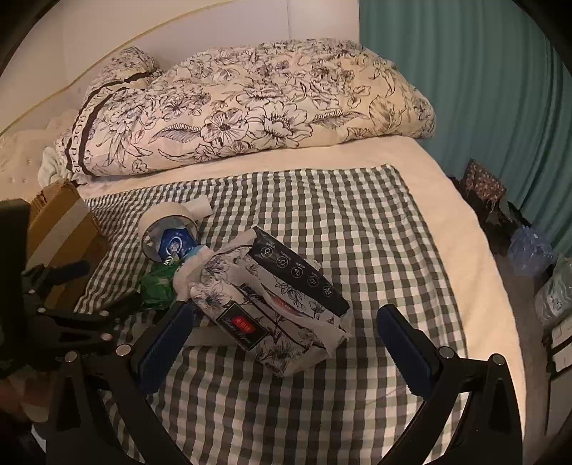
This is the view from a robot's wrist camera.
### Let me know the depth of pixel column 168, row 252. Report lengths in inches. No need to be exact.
About 10 inches

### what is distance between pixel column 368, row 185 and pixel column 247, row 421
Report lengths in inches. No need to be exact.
About 13 inches

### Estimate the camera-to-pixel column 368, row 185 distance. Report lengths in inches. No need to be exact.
About 13 inches

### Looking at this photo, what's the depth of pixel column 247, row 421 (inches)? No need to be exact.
About 6 inches

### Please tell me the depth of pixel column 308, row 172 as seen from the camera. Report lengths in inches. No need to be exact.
About 14 inches

